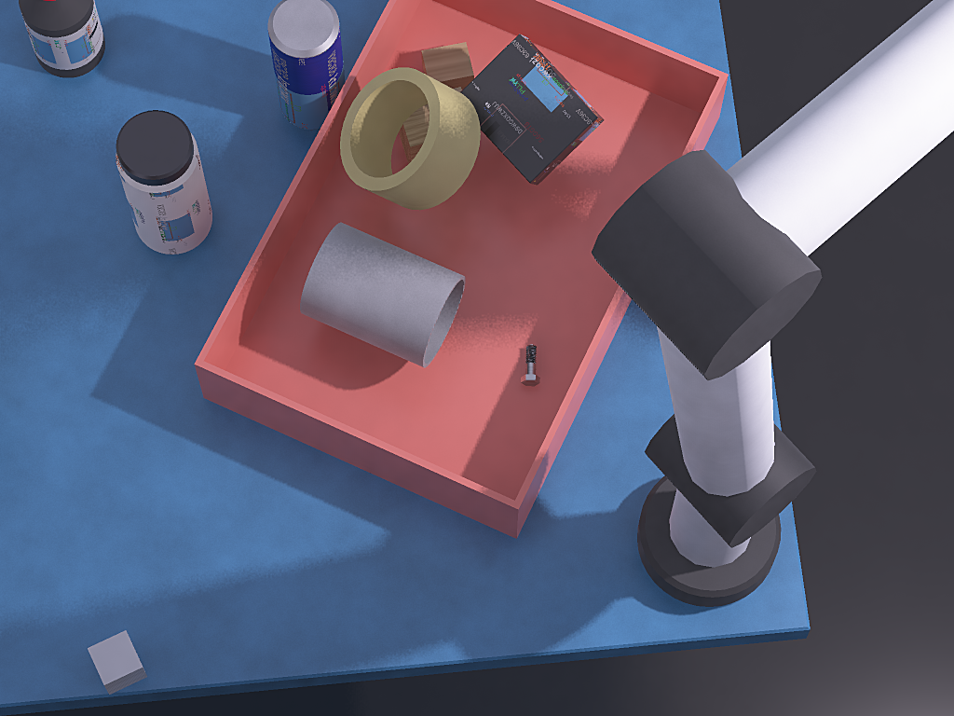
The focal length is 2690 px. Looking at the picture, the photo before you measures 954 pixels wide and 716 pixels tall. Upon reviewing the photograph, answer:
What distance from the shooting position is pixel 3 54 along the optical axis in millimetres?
2127

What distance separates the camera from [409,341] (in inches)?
77.02

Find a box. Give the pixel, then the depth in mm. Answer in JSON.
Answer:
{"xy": [530, 110], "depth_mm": 2014}

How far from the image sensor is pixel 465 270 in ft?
6.77

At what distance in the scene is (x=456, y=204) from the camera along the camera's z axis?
2081 millimetres

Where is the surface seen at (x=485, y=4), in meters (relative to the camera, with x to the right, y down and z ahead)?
(0.007, -0.277, 2.106)

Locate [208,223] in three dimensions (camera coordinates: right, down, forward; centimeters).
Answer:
(-20.6, -10.3, 205.7)

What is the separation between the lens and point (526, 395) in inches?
79.84

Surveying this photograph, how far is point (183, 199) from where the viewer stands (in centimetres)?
197.7

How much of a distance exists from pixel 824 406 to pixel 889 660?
0.886ft

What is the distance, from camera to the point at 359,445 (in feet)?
6.42

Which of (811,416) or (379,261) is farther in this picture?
(811,416)

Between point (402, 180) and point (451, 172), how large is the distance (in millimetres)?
39

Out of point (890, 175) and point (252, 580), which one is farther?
point (252, 580)

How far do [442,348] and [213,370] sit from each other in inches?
7.33

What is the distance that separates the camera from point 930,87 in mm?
1384

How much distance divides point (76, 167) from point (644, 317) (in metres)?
0.46

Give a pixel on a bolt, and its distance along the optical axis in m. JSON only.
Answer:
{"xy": [530, 367], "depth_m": 2.025}
